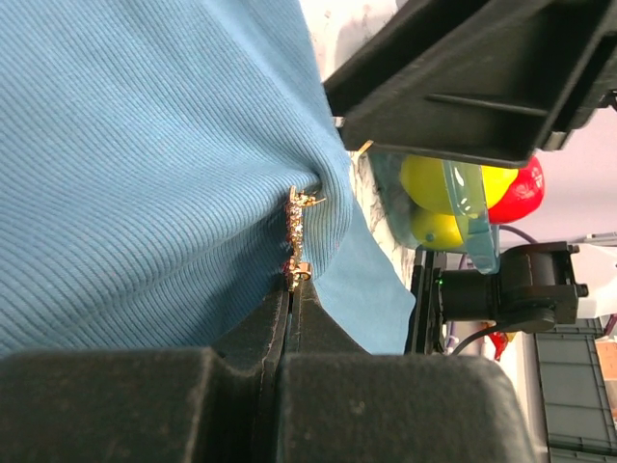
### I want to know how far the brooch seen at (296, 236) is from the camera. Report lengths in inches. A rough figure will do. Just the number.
5

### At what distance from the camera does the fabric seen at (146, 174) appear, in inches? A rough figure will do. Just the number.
4

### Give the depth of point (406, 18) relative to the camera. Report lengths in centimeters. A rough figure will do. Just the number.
15

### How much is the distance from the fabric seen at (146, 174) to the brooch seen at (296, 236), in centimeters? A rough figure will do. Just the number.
5

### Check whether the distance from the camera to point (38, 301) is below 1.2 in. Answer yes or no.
No

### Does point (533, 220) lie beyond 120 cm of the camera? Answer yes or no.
No

